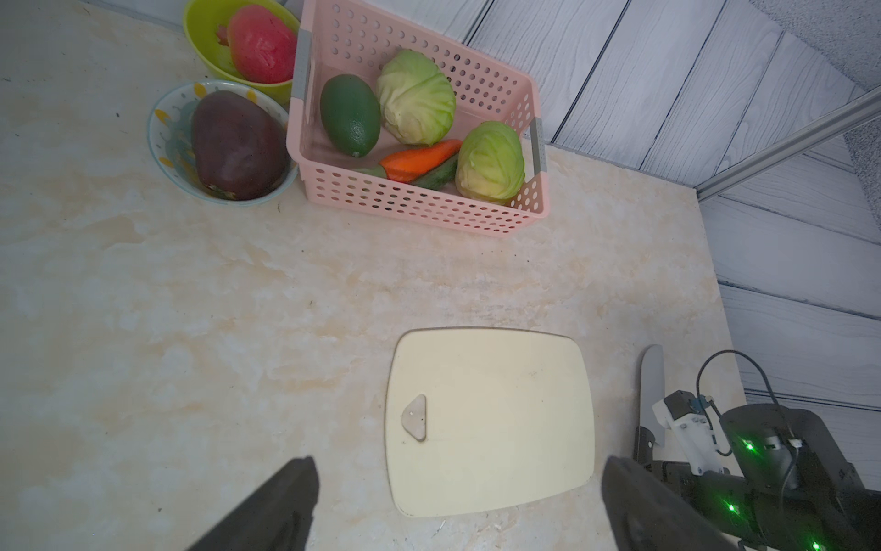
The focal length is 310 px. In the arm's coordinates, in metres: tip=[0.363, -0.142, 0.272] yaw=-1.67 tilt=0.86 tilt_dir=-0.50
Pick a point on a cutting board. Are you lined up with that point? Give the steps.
Cutting board: pixel (487, 400)
Where the gripper would land if it went straight down: (345, 407)
Offset right in the picture ≈ 0.168 m
Offset up in the picture ≈ 0.004 m
Picture right, in the arm's axes = (cos(yaw), sin(yaw)) = (cos(-1.67), sin(-1.67)) = (-0.099, -0.995)
Picture up, in the arm's axes = (-sin(yaw), cos(yaw)) = (0.995, -0.099)
Move = offset right × picture right + offset up × picture up = 0.168 × (-0.099, -0.995) + 0.004 × (0.995, -0.099) = (-0.013, -0.168) m
New position = tip + move = (0.363, -0.142) + (-0.013, -0.168) = (0.350, -0.310) m
Length of the move = √((-0.013)² + (-0.168)²) = 0.169 m
Lined up (within 0.02 m)? 0.169 ≥ 0.02, so no
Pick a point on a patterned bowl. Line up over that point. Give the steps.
Patterned bowl: pixel (170, 121)
Where the gripper would land if it went straight down: (345, 407)
Offset right in the picture ≈ -0.180 m
Offset up in the picture ≈ 0.234 m
Picture right, in the arm's axes = (cos(yaw), sin(yaw)) = (cos(-1.67), sin(-1.67)) = (-0.099, -0.995)
Picture up, in the arm's axes = (-sin(yaw), cos(yaw)) = (0.995, -0.099)
Move = offset right × picture right + offset up × picture up = -0.180 × (-0.099, -0.995) + 0.234 × (0.995, -0.099) = (0.251, 0.156) m
New position = tip + move = (0.363, -0.142) + (0.251, 0.156) = (0.614, 0.014) m
Length of the move = √(0.251² + 0.156²) = 0.296 m
Lined up before moving (within 0.02 m)? 0.296 ≥ 0.02, so no
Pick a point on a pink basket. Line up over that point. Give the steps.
Pink basket: pixel (350, 37)
Where the gripper would land if it went straight down: (345, 407)
Offset right in the picture ≈ -0.038 m
Offset up in the picture ≈ 0.397 m
Picture right, in the arm's axes = (cos(yaw), sin(yaw)) = (cos(-1.67), sin(-1.67)) = (-0.099, -0.995)
Picture up, in the arm's axes = (-sin(yaw), cos(yaw)) = (0.995, -0.099)
Move = offset right × picture right + offset up × picture up = -0.038 × (-0.099, -0.995) + 0.397 × (0.995, -0.099) = (0.399, -0.001) m
New position = tip + move = (0.363, -0.142) + (0.399, -0.001) = (0.762, -0.143) m
Length of the move = √(0.399² + (-0.001)²) = 0.399 m
Lined up before moving (within 0.02 m)? 0.399 ≥ 0.02, so no
